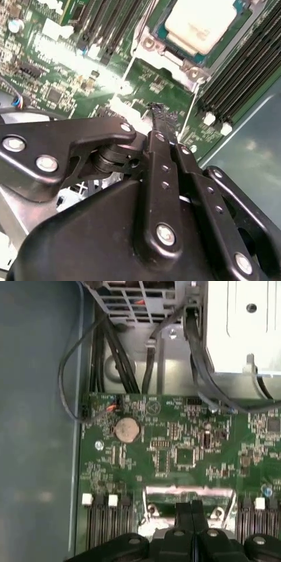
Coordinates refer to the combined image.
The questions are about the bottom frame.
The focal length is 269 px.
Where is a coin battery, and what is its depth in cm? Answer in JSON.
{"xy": [127, 429], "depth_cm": 21.9}
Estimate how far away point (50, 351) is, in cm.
17.2
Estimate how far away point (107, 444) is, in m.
0.225
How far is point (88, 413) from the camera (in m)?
0.218
